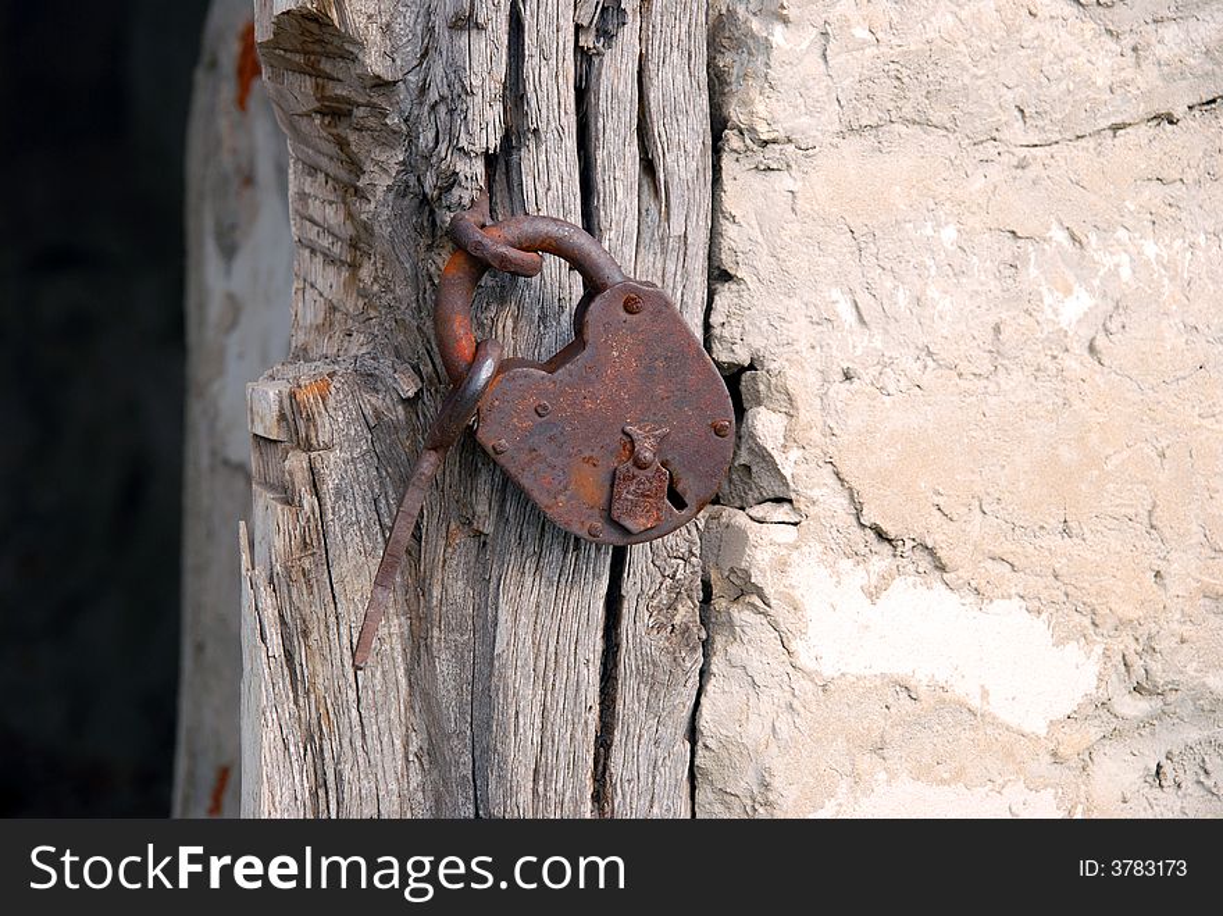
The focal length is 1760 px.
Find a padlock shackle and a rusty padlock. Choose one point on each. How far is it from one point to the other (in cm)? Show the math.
Padlock shackle: at (477, 268), depth ~ 58.8 cm
Rusty padlock: at (578, 402), depth ~ 59.3 cm
Gap in the image plane ~ 5.6 cm
Depth gap = 59.3 - 58.8 = 0.5 cm
Total distance = sqrt(gap in the image plane**2 + depth gap**2) = sqrt(5.6**2 + 0.5**2) = 5.6 cm
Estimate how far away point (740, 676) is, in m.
0.647
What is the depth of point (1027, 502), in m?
0.649
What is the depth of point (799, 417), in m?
0.628
